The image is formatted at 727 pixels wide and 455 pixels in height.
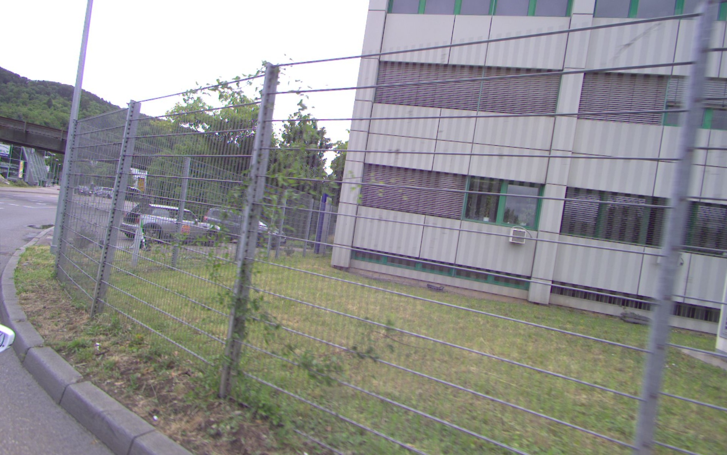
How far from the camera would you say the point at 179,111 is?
11.9 feet

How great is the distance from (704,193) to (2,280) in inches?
333

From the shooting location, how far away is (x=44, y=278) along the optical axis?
6137mm

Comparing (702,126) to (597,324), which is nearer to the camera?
(702,126)

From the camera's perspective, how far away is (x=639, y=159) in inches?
63.6

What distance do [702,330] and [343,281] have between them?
476 inches

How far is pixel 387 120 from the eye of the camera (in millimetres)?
2295

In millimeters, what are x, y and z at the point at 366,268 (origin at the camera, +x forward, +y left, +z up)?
(15135, -56, -1193)

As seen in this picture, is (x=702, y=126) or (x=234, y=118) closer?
(x=702, y=126)

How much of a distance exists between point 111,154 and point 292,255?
38.0ft

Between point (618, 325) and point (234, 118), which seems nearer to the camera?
point (234, 118)

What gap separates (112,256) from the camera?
14.1ft

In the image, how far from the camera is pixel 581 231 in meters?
13.3

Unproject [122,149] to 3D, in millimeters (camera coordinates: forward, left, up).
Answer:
(4256, 2769, 968)

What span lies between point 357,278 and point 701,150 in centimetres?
1180

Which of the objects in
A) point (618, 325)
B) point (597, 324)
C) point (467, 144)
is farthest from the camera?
point (618, 325)

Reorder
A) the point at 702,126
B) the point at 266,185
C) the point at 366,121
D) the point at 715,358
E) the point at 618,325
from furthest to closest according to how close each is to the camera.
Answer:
the point at 618,325 → the point at 715,358 → the point at 266,185 → the point at 366,121 → the point at 702,126

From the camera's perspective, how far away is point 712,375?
5162mm

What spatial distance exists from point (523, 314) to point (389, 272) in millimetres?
5928

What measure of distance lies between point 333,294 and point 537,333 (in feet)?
12.8

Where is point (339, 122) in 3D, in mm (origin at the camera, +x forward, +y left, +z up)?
(2442, 170, 725)

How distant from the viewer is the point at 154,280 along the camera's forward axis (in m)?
6.73

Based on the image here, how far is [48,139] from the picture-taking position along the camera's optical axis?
105 feet
